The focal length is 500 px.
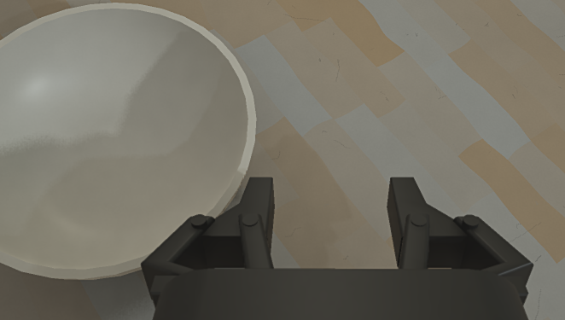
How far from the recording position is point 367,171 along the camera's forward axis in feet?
0.709

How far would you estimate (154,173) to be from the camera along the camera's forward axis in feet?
0.683

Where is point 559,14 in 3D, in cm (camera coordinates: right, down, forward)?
(14.6, -7.6, 25.7)

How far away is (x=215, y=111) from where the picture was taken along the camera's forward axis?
21.1cm

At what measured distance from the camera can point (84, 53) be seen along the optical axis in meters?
0.214

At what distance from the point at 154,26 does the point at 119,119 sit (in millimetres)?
42

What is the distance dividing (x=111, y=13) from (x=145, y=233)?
0.089m

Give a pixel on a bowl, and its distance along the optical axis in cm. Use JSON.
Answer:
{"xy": [94, 139], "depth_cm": 21.3}

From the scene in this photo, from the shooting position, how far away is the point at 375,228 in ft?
0.676

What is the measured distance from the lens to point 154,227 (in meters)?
0.196

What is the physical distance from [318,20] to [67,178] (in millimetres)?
137

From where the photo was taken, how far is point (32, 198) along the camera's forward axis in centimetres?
19.8

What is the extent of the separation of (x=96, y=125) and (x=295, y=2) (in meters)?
0.114

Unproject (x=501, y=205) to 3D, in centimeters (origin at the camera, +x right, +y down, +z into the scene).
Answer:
(9.4, 1.9, 21.2)

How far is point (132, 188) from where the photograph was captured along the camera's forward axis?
0.205m
